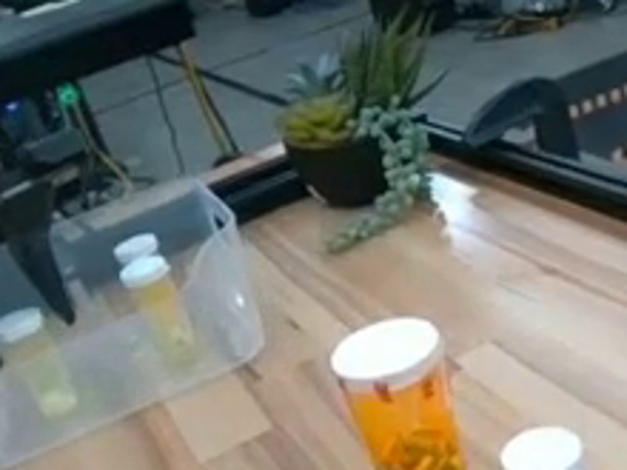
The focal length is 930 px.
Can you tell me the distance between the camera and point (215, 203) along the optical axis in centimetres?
60.3

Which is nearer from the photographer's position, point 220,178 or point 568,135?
point 568,135

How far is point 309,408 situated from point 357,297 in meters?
0.122

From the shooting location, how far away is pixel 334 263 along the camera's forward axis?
64.3 cm

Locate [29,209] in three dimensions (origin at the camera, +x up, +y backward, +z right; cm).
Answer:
(1.2, -53.2, -15.5)

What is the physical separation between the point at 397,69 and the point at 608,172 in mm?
183

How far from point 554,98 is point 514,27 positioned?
3.903 metres

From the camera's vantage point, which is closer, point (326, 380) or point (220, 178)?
point (326, 380)

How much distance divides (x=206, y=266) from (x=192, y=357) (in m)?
0.054

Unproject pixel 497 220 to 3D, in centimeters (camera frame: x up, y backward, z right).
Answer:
(0.9, -62.8, 12.6)

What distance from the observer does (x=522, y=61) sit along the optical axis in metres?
4.081

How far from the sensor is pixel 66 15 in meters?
1.316

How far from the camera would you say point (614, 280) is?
1.657 feet

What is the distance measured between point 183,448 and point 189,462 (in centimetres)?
1.4

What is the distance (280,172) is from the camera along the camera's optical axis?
0.818m

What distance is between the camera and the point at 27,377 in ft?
1.660

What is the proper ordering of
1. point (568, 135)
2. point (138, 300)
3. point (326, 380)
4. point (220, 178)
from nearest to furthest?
point (326, 380) → point (138, 300) → point (568, 135) → point (220, 178)

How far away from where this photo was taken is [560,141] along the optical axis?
0.770 m

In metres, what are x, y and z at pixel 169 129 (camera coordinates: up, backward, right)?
(0.365, -3.440, -0.504)

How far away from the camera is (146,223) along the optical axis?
2.169ft

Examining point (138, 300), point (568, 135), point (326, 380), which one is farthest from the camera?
point (568, 135)

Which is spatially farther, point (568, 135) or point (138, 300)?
point (568, 135)

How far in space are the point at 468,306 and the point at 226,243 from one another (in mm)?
143
